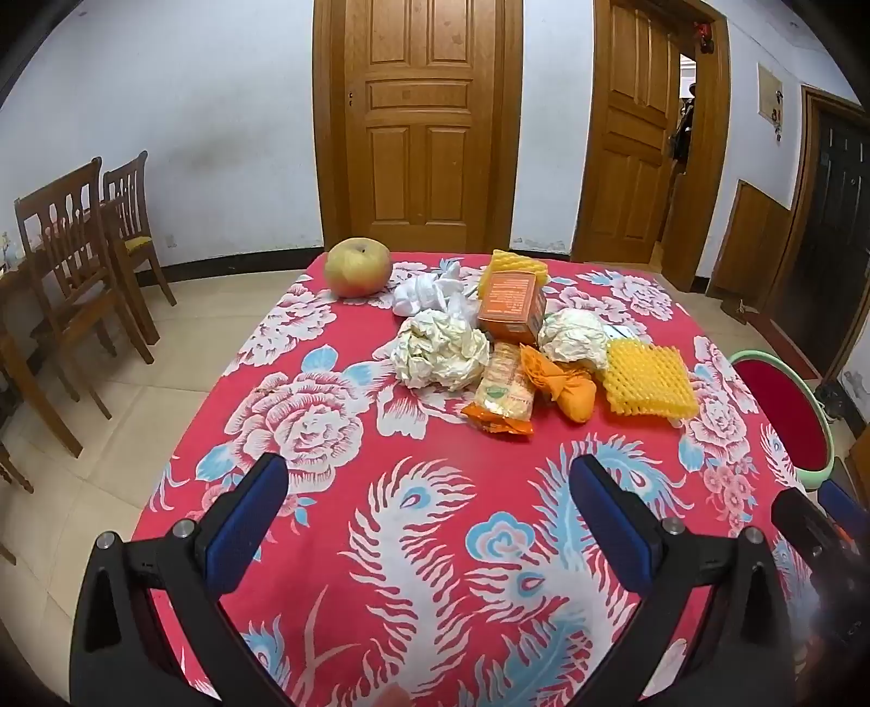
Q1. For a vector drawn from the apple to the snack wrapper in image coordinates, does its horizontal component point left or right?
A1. Right

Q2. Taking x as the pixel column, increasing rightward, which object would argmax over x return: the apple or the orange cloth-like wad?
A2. The orange cloth-like wad

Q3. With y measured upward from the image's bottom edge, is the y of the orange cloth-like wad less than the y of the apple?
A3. Yes

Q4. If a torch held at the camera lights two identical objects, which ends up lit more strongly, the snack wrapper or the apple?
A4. The snack wrapper

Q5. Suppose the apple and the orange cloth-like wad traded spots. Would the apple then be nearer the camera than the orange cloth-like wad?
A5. Yes

